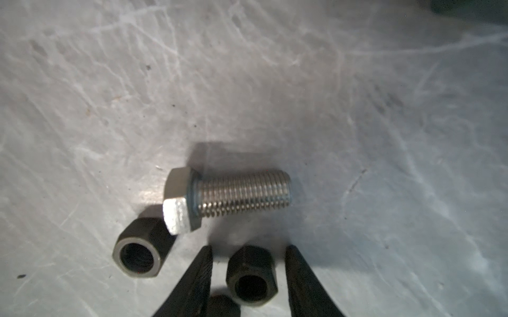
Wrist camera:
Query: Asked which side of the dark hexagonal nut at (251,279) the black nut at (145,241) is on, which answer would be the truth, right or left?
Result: left
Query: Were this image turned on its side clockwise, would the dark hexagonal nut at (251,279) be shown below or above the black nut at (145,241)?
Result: below
